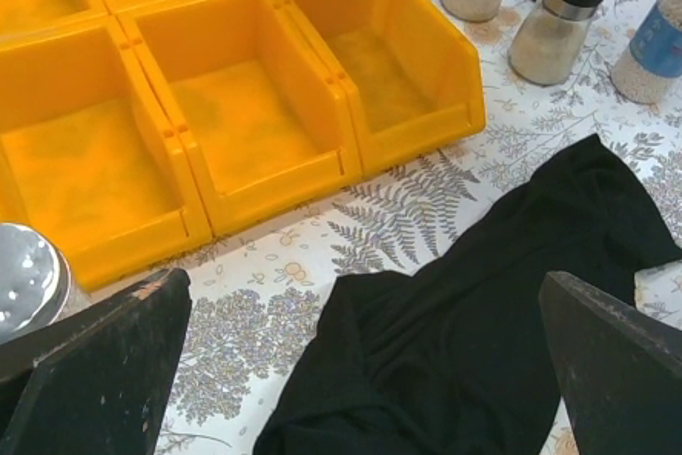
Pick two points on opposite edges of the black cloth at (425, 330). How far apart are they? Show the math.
Actual span ≈ 16.4 cm
Endpoints: (351, 277), (551, 420)
Span in pixels = √((551 - 351)² + (420 - 277)²) = 246 px
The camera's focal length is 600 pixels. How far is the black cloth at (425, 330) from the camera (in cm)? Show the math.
Distance from the camera = focal length × actual span / span in pixels = 600 × 16.4 / 246 = 40.0 cm
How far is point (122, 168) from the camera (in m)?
0.462
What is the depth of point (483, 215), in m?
0.492
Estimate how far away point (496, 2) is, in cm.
60.7
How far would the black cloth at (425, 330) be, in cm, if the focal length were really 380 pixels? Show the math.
Distance from the camera = focal length × actual span / span in pixels = 380 × 16.4 / 246 = 25.3 cm
